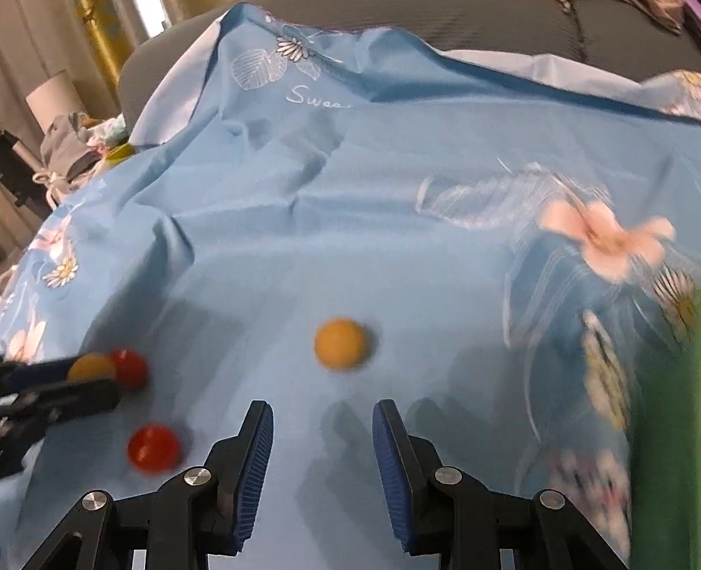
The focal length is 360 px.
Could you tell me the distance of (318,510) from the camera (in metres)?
0.128

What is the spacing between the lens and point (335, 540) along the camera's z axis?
0.118 metres

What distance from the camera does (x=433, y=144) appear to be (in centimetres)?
30.7

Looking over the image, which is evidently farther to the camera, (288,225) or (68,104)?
(68,104)

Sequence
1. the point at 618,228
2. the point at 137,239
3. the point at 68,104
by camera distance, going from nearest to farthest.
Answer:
the point at 618,228
the point at 137,239
the point at 68,104

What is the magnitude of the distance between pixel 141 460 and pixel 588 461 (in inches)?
7.71

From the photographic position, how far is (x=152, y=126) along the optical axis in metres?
0.487

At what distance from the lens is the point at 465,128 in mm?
328

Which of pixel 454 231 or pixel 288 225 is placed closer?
pixel 454 231

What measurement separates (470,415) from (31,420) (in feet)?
0.618

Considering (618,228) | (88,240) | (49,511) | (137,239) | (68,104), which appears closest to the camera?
(49,511)

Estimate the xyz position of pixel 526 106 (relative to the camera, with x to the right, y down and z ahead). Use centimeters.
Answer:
(21.8, -22.4, 36.0)

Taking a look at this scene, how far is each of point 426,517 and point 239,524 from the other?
42 millimetres

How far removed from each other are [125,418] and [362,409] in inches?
5.63

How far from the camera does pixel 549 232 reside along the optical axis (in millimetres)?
173

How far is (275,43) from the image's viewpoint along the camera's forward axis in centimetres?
40.8

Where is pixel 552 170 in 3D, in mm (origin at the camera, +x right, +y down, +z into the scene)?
(169, -99, 252)

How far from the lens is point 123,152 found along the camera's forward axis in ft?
1.853

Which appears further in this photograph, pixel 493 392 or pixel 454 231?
pixel 454 231

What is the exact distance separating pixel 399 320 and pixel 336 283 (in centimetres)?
4.8

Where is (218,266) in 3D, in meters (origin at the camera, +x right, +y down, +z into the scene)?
(-0.095, -0.015, 0.246)

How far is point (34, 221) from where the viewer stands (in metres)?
1.249

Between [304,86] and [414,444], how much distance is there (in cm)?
47.4
